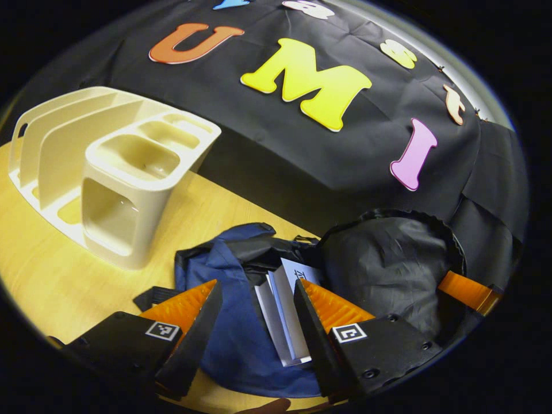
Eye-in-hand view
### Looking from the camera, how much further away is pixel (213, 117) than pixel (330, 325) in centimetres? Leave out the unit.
35.0

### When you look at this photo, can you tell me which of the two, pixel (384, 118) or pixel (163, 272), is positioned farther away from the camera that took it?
pixel (384, 118)

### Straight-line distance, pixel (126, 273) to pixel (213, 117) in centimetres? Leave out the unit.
46.8

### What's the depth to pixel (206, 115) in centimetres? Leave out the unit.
42.1

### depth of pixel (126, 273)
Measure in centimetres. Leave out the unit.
14.7

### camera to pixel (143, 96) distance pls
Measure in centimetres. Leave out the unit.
34.4

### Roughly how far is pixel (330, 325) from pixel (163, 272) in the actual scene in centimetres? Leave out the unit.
20.4

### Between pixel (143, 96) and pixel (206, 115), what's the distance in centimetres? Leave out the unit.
24.7

